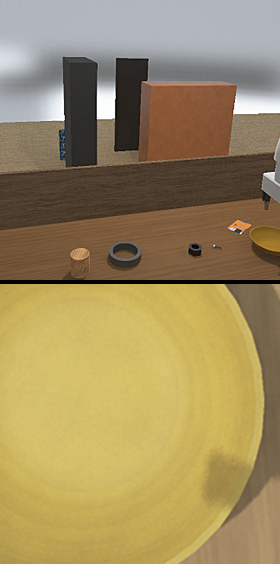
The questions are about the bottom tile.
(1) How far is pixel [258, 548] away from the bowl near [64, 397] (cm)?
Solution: 10.8 cm
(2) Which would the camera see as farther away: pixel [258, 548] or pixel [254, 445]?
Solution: Pixel [258, 548]
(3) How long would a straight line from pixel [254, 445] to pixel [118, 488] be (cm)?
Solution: 6.8 cm
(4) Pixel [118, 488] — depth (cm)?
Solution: 26.8 cm
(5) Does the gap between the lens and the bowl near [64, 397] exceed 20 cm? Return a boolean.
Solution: True
